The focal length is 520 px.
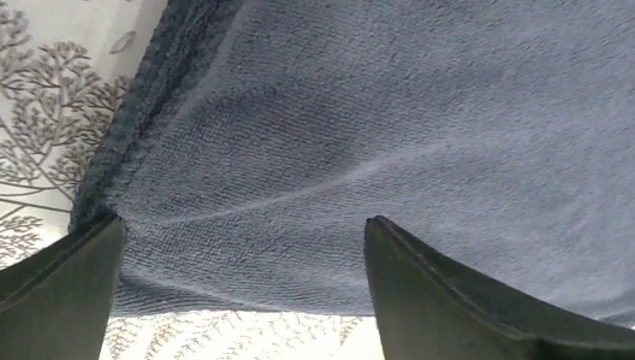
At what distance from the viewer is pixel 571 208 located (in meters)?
0.241

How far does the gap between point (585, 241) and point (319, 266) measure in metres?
0.143

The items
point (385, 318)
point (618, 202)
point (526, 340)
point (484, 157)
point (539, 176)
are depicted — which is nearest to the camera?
point (526, 340)

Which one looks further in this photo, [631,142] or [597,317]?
[597,317]

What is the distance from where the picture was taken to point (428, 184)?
0.631 ft

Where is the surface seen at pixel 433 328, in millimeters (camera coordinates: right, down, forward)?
(21, 27, 99)

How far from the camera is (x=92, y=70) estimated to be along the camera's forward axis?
118 millimetres

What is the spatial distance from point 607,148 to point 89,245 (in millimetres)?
204

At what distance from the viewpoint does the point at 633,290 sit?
1.096ft

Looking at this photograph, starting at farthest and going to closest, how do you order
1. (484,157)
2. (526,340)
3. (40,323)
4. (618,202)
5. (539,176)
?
(618,202), (539,176), (484,157), (40,323), (526,340)

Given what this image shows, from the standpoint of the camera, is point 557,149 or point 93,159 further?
point 557,149

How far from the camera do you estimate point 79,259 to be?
0.357 feet

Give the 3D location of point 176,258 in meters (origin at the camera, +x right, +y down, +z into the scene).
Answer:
(-0.046, 0.025, 0.164)

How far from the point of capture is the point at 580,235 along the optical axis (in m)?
0.259

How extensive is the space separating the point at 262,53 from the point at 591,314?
0.924ft

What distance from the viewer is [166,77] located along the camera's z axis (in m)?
0.126

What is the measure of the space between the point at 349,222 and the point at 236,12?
0.091 metres

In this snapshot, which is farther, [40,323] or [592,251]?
[592,251]

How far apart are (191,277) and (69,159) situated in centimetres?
6.1

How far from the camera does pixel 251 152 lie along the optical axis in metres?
0.151

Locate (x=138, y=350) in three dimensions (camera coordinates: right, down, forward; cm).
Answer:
(-6.8, 6.5, 19.1)

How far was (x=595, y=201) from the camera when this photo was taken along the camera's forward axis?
24.7cm

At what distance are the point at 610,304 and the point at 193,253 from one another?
0.890 ft
